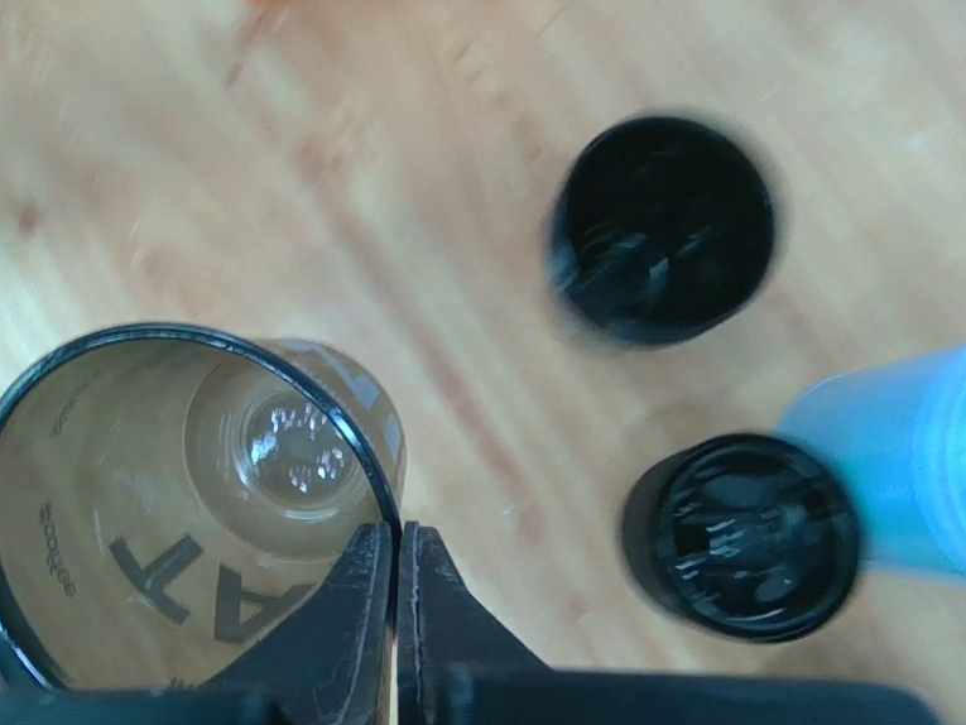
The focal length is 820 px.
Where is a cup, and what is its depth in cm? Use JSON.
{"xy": [663, 210], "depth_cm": 35.3}
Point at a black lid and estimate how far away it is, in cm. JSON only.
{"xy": [741, 532], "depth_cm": 35.8}
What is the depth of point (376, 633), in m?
0.095
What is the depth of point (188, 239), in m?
0.453
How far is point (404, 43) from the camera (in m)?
0.454
